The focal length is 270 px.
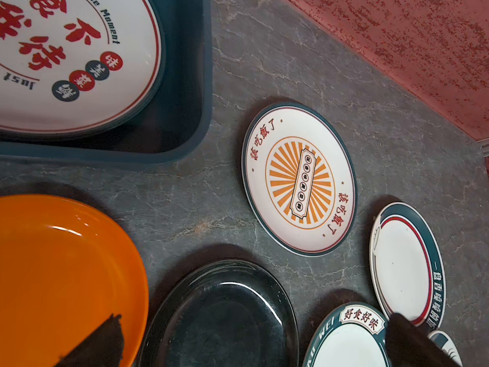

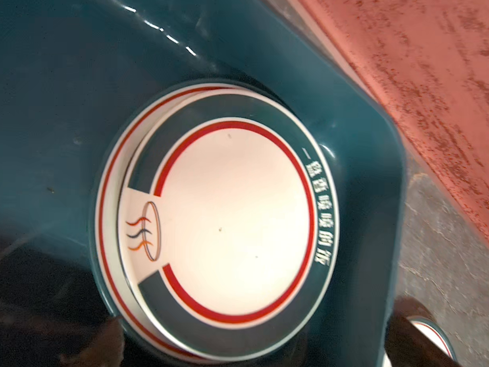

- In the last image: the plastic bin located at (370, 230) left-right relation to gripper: right
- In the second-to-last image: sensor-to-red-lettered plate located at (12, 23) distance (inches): 8.3
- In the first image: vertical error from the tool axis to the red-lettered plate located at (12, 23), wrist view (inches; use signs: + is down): -3.7
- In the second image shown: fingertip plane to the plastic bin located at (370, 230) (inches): 5.2
